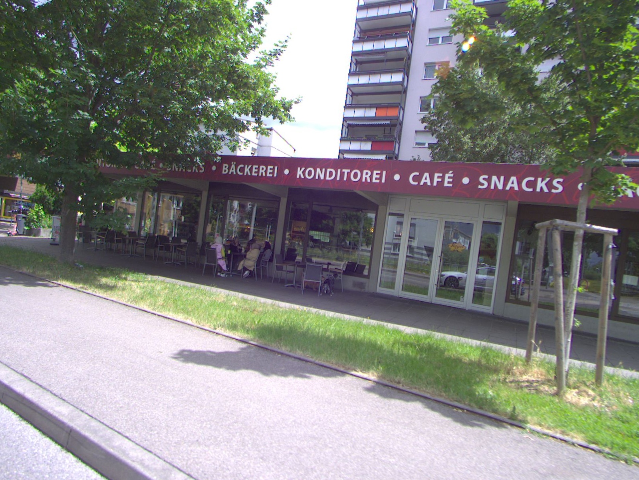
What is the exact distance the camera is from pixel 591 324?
10.0 m

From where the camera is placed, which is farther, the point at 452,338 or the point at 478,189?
the point at 478,189

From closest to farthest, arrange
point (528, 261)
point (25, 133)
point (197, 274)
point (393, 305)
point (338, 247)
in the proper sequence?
point (25, 133) < point (393, 305) < point (197, 274) < point (528, 261) < point (338, 247)

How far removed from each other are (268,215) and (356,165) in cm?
1024

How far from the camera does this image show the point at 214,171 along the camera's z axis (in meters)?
11.8

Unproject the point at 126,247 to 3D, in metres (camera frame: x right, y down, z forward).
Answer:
(-8.40, 0.32, 16.94)

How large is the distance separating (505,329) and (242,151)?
8.32 m

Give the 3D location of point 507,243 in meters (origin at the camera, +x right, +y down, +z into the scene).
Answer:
(5.15, 0.10, 10.93)

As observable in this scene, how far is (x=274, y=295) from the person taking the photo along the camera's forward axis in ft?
34.1

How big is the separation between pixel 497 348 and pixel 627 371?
2122mm

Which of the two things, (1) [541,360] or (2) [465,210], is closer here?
(1) [541,360]

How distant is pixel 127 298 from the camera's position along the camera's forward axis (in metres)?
7.03

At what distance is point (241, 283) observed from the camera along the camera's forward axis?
12.1 m

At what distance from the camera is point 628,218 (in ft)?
32.3

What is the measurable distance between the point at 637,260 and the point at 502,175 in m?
12.2

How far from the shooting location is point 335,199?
13.2 meters

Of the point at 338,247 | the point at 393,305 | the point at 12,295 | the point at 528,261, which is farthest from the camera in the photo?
the point at 338,247

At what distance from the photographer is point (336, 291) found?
1241cm

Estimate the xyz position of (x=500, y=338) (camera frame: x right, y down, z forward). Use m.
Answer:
(3.79, 1.99, 8.30)

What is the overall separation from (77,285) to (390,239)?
9.09 m

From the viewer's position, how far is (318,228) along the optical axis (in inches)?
801

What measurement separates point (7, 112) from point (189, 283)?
563 centimetres

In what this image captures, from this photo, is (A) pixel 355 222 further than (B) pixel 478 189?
Yes
